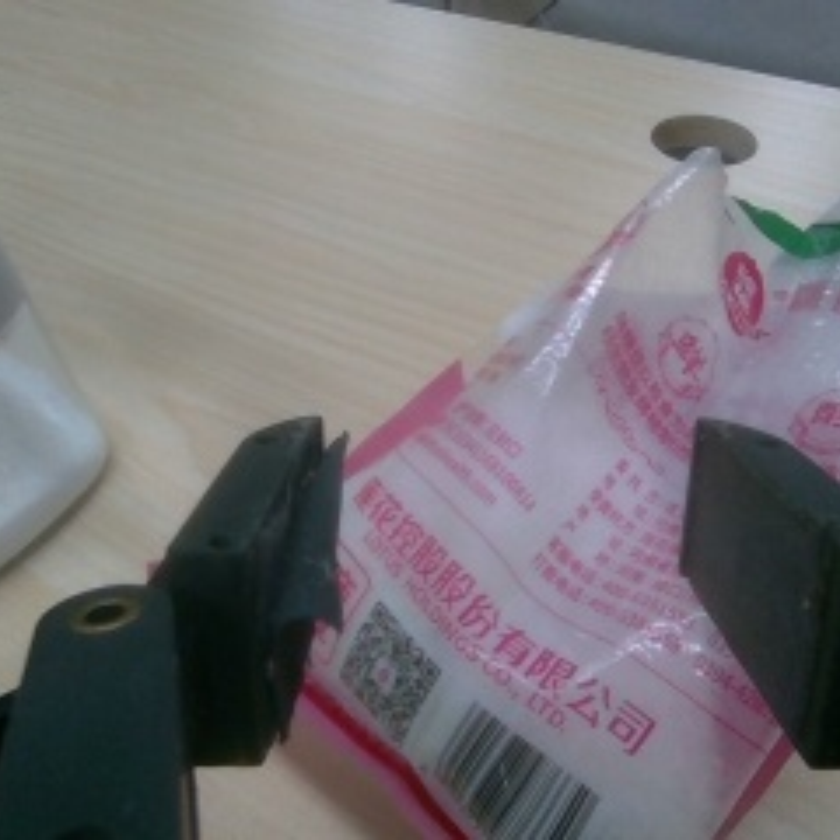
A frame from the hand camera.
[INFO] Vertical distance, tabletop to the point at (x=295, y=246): 0 mm.
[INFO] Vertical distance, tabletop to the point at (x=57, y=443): 25 mm.
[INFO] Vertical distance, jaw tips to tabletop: 100 mm.
